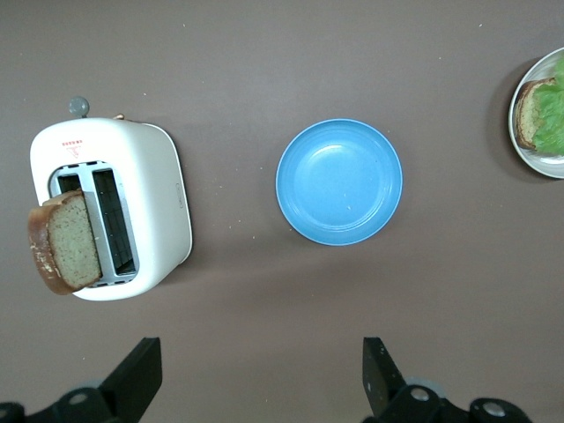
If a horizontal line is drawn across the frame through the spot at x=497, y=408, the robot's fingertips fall above it.
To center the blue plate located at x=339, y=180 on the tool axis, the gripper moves 9.8 centimeters right and 8.4 centimeters up.
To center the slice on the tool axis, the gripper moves 22.2 centimeters left and 1.6 centimeters up.
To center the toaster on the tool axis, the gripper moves 19.9 centimeters left and 4.9 centimeters up.
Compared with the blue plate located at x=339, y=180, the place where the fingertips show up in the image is lower.
